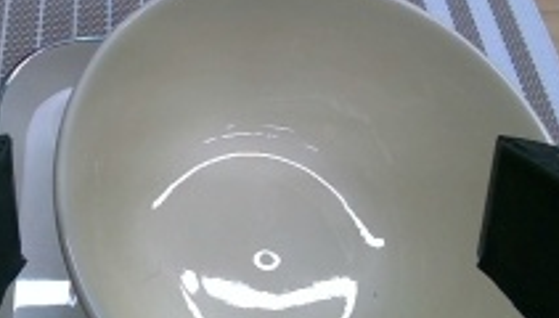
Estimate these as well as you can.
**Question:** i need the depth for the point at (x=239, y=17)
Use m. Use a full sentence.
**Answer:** The point at (x=239, y=17) has a depth from the camera of 0.153m.

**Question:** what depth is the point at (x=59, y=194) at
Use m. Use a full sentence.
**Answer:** From where the picture was taken, the point at (x=59, y=194) is about 0.092m away.

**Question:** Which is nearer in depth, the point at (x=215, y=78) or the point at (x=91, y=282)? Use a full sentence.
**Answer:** Between the point at (x=215, y=78) and the point at (x=91, y=282), the one closer to the camera is the point at (x=91, y=282).

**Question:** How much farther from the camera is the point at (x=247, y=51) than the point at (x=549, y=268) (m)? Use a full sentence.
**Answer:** The extra depth of the point at (x=247, y=51) over the point at (x=549, y=268) is 0.074m.

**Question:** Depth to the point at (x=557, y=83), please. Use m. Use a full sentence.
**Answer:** The estimated depth of the point at (x=557, y=83) from the camera is 0.268m.

